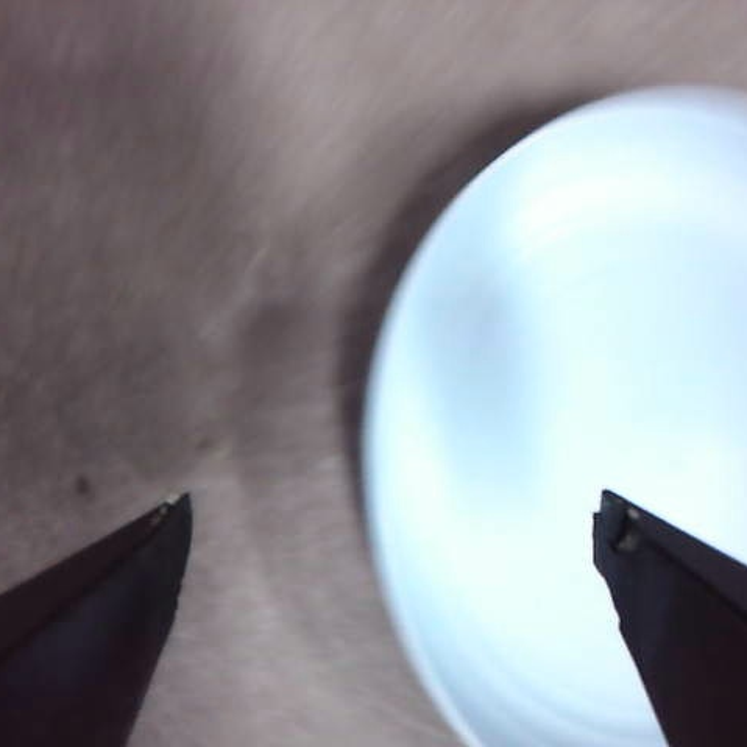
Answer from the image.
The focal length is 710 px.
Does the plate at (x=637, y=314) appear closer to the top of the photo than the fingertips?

yes

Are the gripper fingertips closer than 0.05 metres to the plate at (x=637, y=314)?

no

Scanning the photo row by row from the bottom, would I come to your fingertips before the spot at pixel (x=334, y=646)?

no

